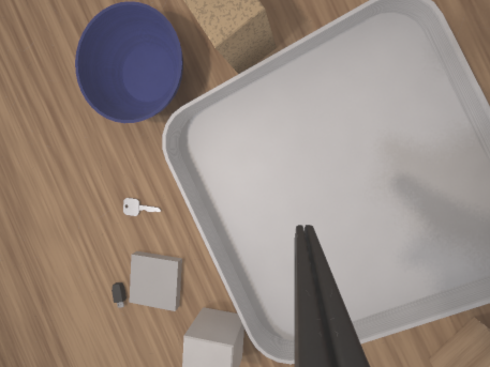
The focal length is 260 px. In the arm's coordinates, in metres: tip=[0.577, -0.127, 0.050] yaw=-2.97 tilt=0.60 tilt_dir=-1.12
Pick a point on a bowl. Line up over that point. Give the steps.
Bowl: pixel (129, 62)
Spot straight below the gripper: (305, 187)
Gap right in the picture ~ -0.180 m
Gap up in the picture ~ 0.130 m
Picture right, in the arm's axes = (cos(yaw), sin(yaw)) = (cos(-2.97), sin(-2.97)) = (-0.985, -0.171)
Picture up, in the arm's axes = (-sin(yaw), cos(yaw)) = (0.171, -0.985)
Move = gap right * picture right + gap up * picture up = -0.180 * (-0.985, -0.171) + 0.130 * (0.171, -0.985) = (0.200, -0.097) m
Goal = tip + move = (0.577, -0.127) + (0.200, -0.097) = (0.777, -0.224) m
Distance to move = sqrt(0.200**2 + (-0.097)**2) = 0.222 m
Lined up already (within 0.02 m)? 0.222 >= 0.02, so no
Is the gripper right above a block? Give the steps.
Block: pixel (212, 350)
Spot straight below the gripper: (305, 187)
Gap right in the picture ~ -0.080 m
Gap up in the picture ~ -0.138 m
Picture right, in the arm's axes = (cos(yaw), sin(yaw)) = (cos(-2.97), sin(-2.97)) = (-0.985, -0.171)
Picture up, in the arm's axes = (-sin(yaw), cos(yaw)) = (0.171, -0.985)
Move = gap right * picture right + gap up * picture up = -0.080 * (-0.985, -0.171) + (-0.138) * (0.171, -0.985) = (0.055, 0.150) m
Goal = tip + move = (0.577, -0.127) + (0.055, 0.150) = (0.632, 0.023) m
Distance to move = sqrt(0.055**2 + 0.150**2) = 0.160 m
Lined up (within 0.02 m)? 0.160 >= 0.02, so no
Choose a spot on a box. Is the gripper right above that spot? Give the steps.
Box: pixel (221, 8)
Spot straight below the gripper: (305, 187)
Gap right in the picture ~ -0.057 m
Gap up in the picture ~ 0.137 m
Picture right, in the arm's axes = (cos(yaw), sin(yaw)) = (cos(-2.97), sin(-2.97)) = (-0.985, -0.171)
Picture up, in the arm's axes = (-sin(yaw), cos(yaw)) = (0.171, -0.985)
Move = gap right * picture right + gap up * picture up = -0.057 * (-0.985, -0.171) + 0.137 * (0.171, -0.985) = (0.080, -0.125) m
Goal = tip + move = (0.577, -0.127) + (0.080, -0.125) = (0.657, -0.252) m
Distance to move = sqrt(0.080**2 + (-0.125)**2) = 0.148 m
Lined up (within 0.02 m)? 0.148 >= 0.02, so no
